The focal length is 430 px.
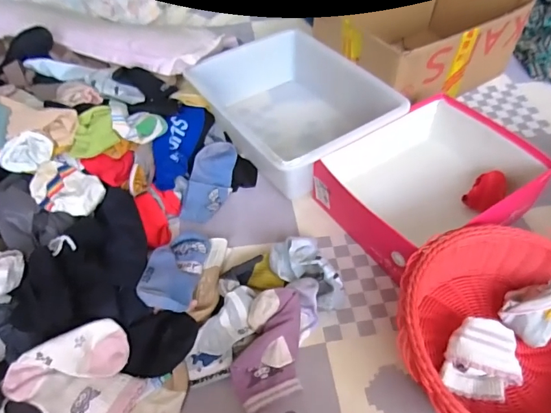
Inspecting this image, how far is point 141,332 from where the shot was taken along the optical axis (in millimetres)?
548

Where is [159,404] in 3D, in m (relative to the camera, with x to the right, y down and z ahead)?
(-0.133, 0.227, 0.500)

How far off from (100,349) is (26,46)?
1.844ft

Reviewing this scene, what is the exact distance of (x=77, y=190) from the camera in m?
0.622

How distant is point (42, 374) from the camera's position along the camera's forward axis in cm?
53.0

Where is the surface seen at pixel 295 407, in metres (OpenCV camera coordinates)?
(0.025, 0.243, 0.515)

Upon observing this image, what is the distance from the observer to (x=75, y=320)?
541 millimetres

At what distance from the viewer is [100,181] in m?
0.646

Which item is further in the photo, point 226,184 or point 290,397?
point 226,184

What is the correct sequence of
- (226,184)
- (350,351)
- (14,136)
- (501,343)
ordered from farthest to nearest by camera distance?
(226,184) > (14,136) > (350,351) > (501,343)

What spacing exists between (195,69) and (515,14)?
634 mm

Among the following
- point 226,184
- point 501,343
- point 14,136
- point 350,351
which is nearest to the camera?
point 501,343

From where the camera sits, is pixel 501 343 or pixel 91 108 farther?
pixel 91 108

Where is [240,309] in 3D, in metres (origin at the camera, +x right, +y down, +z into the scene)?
(-0.046, 0.135, 0.564)

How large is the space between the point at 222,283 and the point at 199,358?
102 millimetres

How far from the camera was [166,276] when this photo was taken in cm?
58.1

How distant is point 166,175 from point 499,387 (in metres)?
0.552

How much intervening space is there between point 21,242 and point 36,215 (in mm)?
42

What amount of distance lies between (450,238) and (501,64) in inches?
23.37

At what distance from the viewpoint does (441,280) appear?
60.2 centimetres

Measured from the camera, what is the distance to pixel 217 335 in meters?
0.542

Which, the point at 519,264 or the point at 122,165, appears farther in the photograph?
the point at 122,165

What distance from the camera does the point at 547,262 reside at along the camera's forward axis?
0.549 meters
